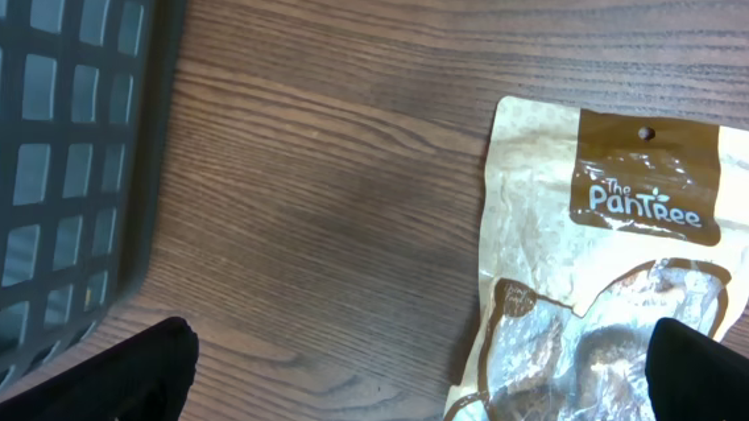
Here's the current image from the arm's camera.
Centering the tool tip on the tan-and-brown snack pouch @ (642, 209) calls for a sideways translation of 4.4 in right.
Depth-wise, along the approach, the tan-and-brown snack pouch @ (642, 209) lies in front of the fingers by 4.4 in.
